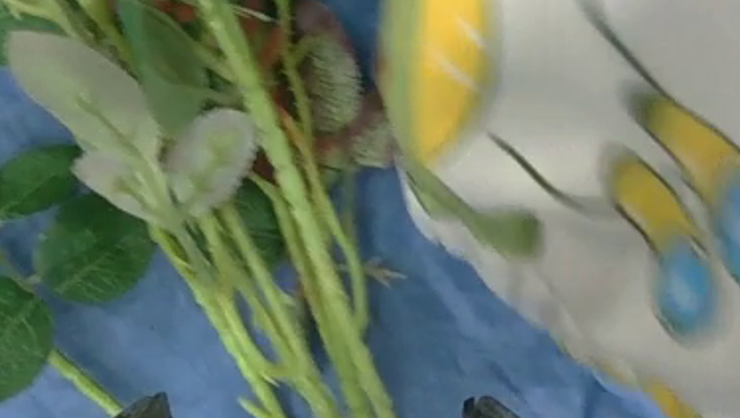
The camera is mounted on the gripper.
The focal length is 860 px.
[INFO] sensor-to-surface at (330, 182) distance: 25.9 cm
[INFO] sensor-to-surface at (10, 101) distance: 25.4 cm
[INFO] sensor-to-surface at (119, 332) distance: 25.3 cm
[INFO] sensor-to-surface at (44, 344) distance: 22.8 cm
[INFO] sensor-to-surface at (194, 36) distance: 20.3 cm
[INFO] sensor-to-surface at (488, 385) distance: 27.2 cm
